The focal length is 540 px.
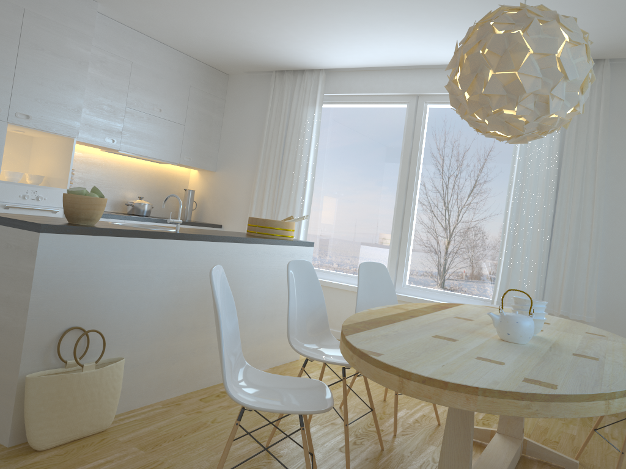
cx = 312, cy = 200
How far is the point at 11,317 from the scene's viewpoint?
2351 millimetres

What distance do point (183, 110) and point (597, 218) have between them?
4.07 metres

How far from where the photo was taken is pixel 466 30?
13.5ft

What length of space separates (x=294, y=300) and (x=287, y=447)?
2.31 ft

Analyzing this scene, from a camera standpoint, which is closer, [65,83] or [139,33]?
[65,83]

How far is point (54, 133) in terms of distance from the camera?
4.31 m

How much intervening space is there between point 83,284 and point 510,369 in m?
1.89

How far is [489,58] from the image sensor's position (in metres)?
2.29

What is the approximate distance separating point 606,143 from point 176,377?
3639 millimetres

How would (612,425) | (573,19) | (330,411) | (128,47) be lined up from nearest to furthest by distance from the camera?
(573,19)
(330,411)
(612,425)
(128,47)

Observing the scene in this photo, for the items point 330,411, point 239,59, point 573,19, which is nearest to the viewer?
point 573,19

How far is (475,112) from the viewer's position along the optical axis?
244 centimetres

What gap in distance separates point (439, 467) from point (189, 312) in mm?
1764

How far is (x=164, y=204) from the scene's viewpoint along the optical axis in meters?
3.18

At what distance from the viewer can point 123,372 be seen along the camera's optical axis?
264 centimetres

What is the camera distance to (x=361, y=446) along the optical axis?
2.76m

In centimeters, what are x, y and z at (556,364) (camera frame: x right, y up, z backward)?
(83, -56, -185)

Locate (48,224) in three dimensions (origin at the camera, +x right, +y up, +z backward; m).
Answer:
(-1.15, -0.10, -2.35)

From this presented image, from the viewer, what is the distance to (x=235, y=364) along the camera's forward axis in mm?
2097

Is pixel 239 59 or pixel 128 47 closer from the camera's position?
pixel 128 47

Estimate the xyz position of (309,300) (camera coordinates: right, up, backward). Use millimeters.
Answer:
(-21, -537, -2893)

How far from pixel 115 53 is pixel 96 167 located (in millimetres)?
1139
